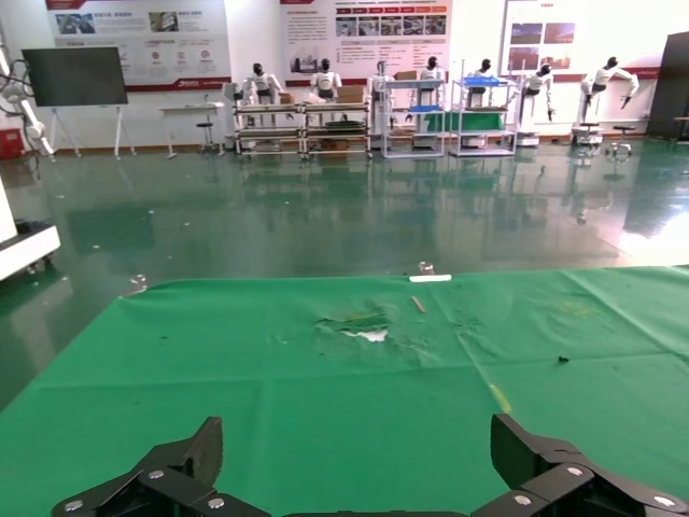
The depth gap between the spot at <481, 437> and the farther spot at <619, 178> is 3.76m.
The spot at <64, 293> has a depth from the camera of 2.19m.
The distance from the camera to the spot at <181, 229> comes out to 3.11m.
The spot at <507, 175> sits 4.43m from the camera.
